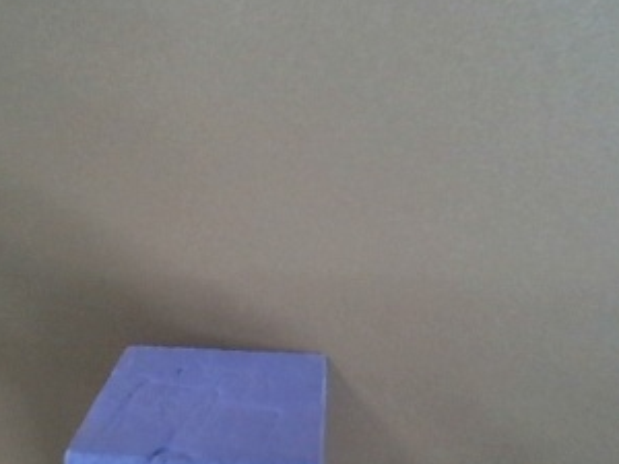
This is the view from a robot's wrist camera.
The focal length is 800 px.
Depth of pixel (197, 380) from the viewer?
207 millimetres.
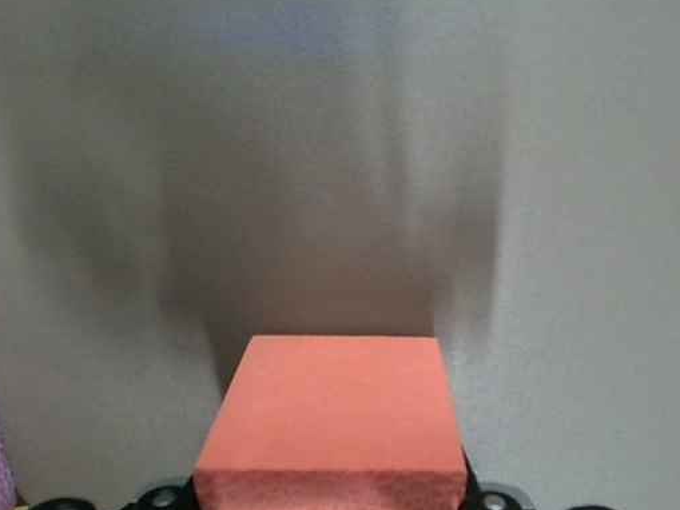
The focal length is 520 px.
Depth of pixel (515, 239) from the viewer?
157 millimetres.
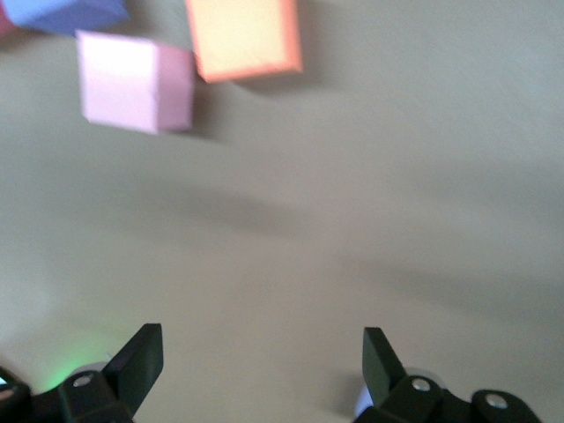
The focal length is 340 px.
Depth of pixel (252, 297) from the viewer?
361 millimetres.
